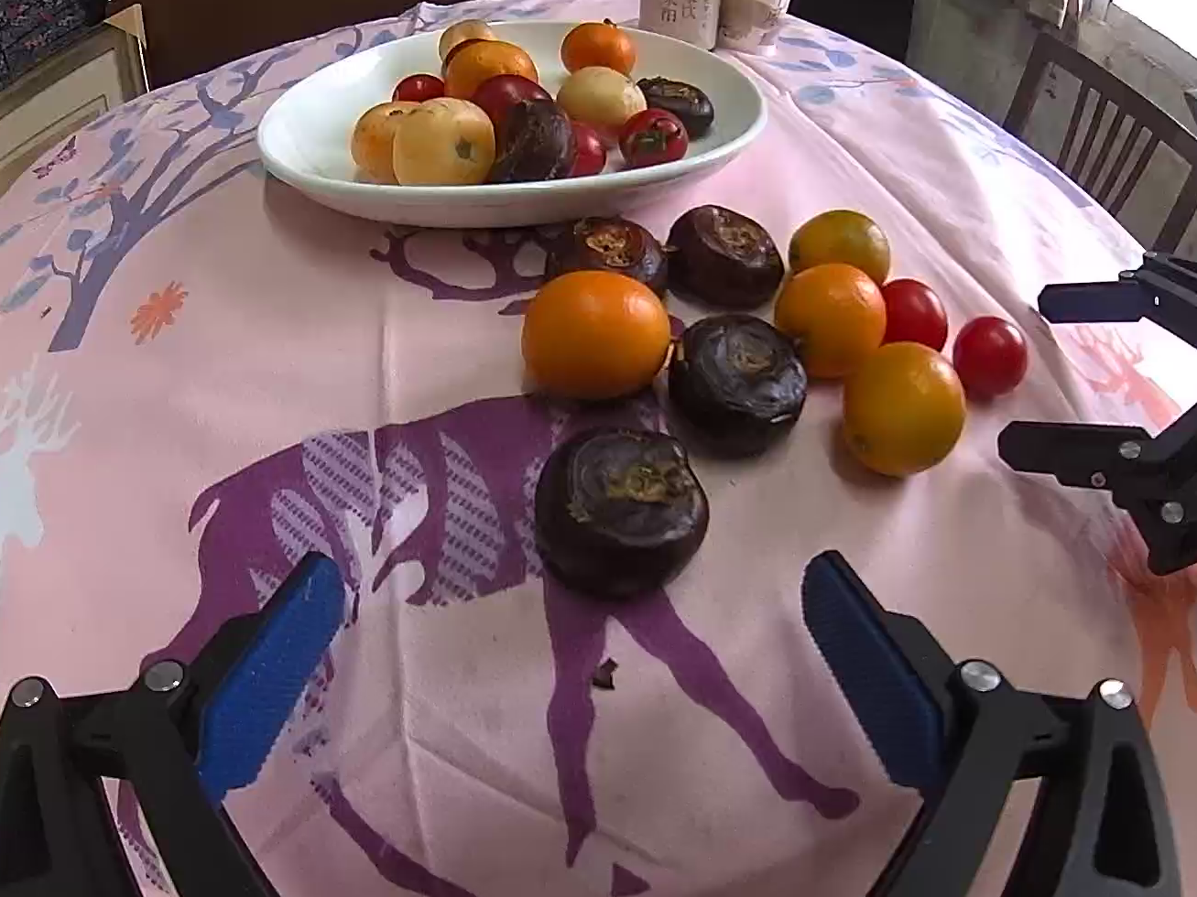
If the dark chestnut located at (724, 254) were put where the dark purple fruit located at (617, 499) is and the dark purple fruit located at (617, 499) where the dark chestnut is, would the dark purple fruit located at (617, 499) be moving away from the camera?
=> Yes
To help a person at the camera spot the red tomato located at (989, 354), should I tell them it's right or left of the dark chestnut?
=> Right
